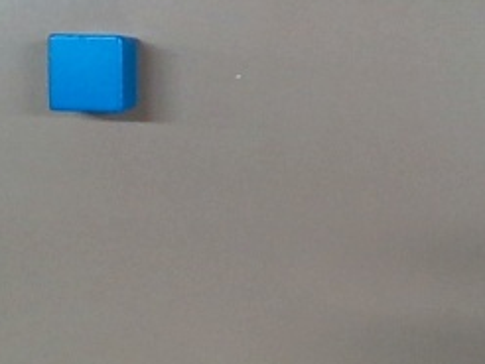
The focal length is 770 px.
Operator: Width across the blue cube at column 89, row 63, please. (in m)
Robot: Approximately 0.057 metres.
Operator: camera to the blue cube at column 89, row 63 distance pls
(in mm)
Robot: 494 millimetres from the camera.
